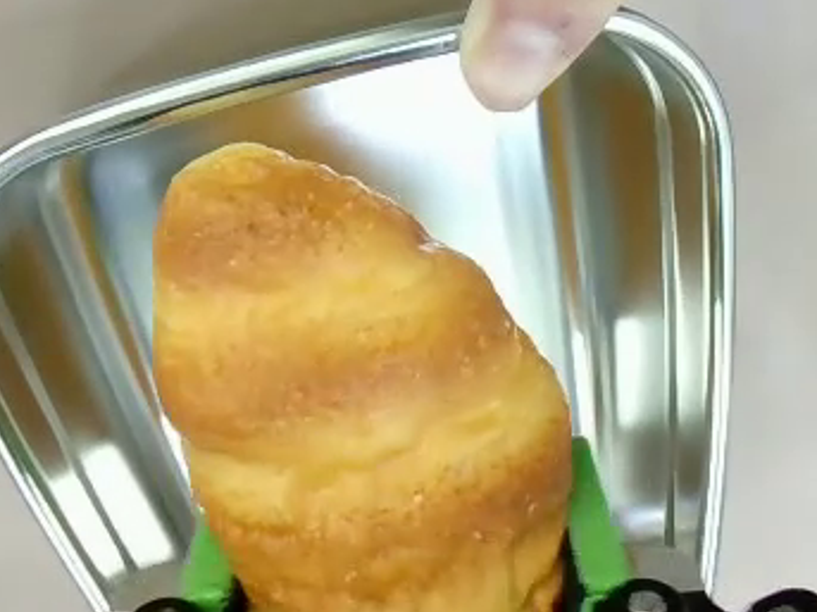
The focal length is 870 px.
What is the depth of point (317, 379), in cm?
10.3
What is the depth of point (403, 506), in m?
0.105
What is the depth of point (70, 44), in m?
0.162
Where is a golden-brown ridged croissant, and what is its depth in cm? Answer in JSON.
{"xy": [353, 439], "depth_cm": 10.4}
